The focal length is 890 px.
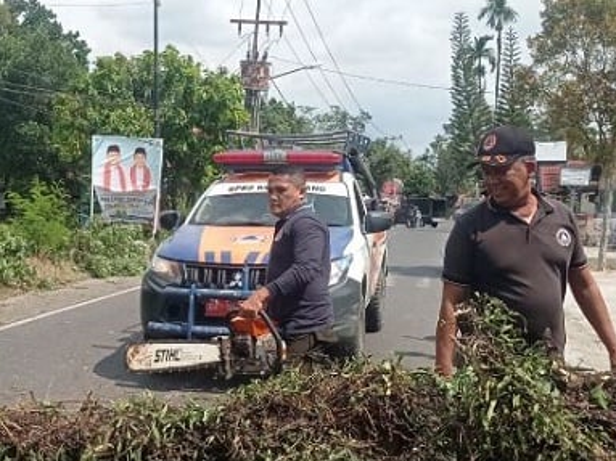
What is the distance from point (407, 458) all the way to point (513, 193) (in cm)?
149

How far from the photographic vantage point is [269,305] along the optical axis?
5336 millimetres

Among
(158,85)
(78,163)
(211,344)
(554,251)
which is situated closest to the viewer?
(554,251)

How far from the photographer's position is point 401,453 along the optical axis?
2837mm

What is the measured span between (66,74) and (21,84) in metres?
2.30

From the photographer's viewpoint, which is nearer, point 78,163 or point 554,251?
point 554,251

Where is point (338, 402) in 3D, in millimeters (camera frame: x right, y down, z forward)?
(100, 576, 2991)

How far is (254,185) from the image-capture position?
945 cm

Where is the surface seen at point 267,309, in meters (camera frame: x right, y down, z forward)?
(-0.24, 0.48, 5.37)

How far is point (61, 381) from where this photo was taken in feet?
26.4

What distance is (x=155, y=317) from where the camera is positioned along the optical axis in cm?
796

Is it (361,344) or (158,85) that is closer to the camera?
(361,344)

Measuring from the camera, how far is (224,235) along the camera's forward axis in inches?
330

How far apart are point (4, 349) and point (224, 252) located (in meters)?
3.28

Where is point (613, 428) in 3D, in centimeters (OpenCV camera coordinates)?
(93, 61, 282)

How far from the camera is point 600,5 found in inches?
861

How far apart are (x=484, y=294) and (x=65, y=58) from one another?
141 ft

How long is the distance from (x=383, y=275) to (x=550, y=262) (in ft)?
26.0

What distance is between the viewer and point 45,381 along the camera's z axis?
8.01 metres

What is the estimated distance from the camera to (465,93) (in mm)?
74207

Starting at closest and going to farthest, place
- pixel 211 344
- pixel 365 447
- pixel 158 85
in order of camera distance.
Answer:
pixel 365 447 → pixel 211 344 → pixel 158 85

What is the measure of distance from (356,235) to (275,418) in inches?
231

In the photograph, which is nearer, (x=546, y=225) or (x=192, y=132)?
(x=546, y=225)
